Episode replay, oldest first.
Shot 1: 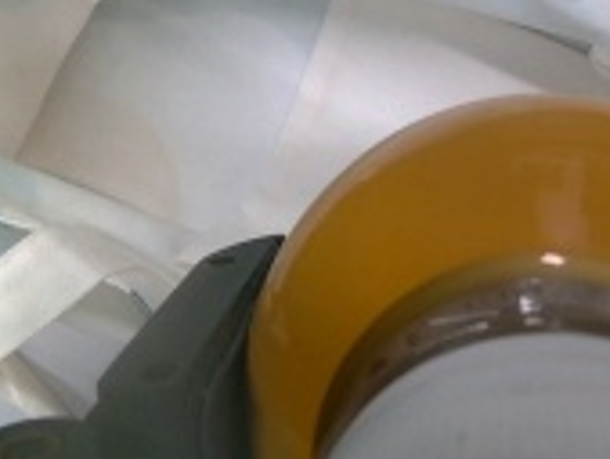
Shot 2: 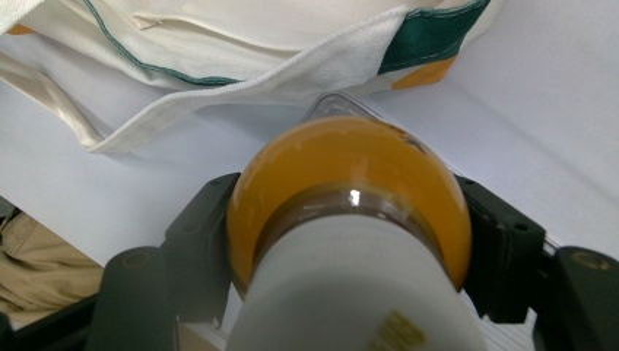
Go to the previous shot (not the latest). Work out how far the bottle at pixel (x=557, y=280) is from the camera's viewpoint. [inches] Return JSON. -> {"value_in": 2.6}
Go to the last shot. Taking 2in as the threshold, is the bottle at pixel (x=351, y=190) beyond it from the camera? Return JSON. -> {"value": true}
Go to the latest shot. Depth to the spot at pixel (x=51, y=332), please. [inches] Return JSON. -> {"value_in": 2.4}
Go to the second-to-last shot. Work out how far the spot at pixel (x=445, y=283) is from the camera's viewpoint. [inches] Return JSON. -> {"value_in": 2.8}
